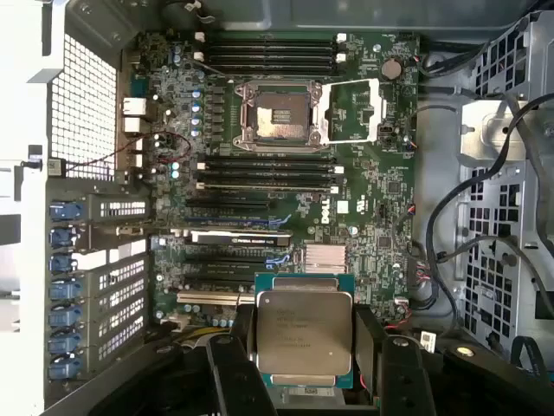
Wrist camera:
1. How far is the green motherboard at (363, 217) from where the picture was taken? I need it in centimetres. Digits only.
37
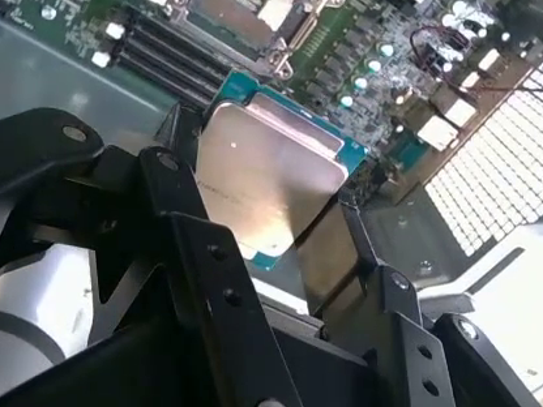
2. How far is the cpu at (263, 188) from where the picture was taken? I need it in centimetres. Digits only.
14
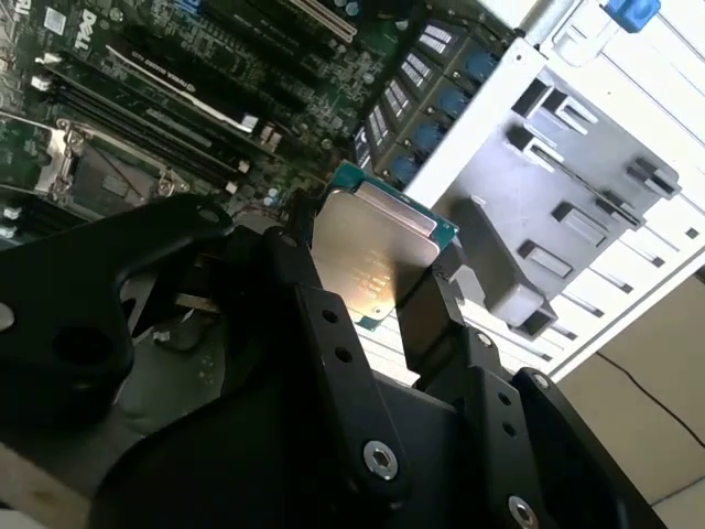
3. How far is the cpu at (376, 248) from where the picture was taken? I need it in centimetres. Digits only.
14
